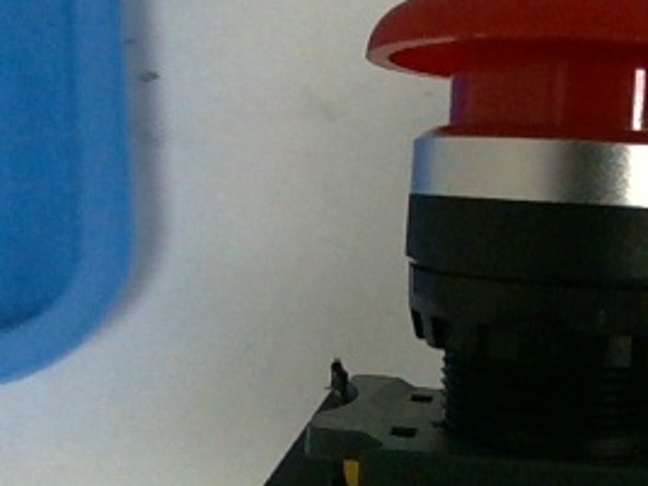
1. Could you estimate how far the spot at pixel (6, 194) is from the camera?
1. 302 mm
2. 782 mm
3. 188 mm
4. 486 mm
1. 302 mm
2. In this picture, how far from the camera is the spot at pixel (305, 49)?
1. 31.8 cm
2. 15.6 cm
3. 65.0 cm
1. 31.8 cm
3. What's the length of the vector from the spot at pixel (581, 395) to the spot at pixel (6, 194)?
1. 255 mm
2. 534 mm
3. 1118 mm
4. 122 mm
1. 255 mm
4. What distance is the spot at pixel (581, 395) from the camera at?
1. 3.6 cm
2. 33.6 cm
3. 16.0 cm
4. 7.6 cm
4. 7.6 cm
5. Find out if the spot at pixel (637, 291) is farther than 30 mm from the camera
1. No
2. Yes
2. Yes
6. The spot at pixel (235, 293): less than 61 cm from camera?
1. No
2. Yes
2. Yes
